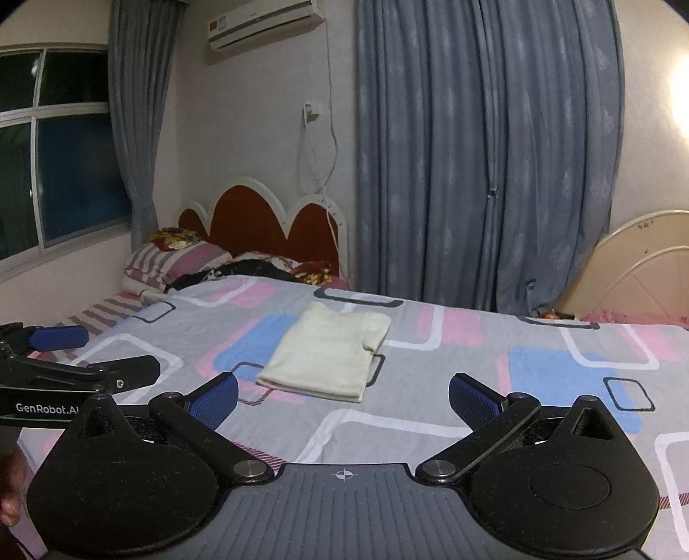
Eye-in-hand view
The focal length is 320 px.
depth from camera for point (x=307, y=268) Estimated at 1.769 m.
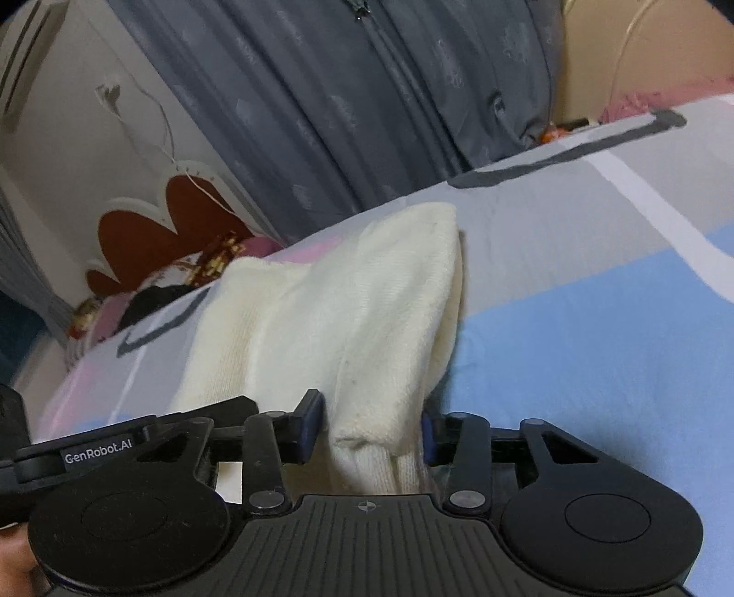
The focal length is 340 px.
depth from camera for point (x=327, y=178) Estimated at 1.130 m.
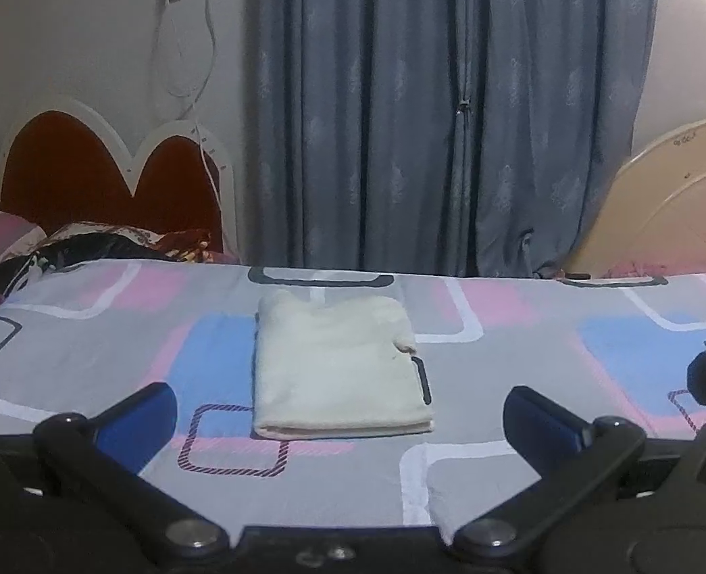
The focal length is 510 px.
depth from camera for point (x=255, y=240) Estimated at 1.788 m.
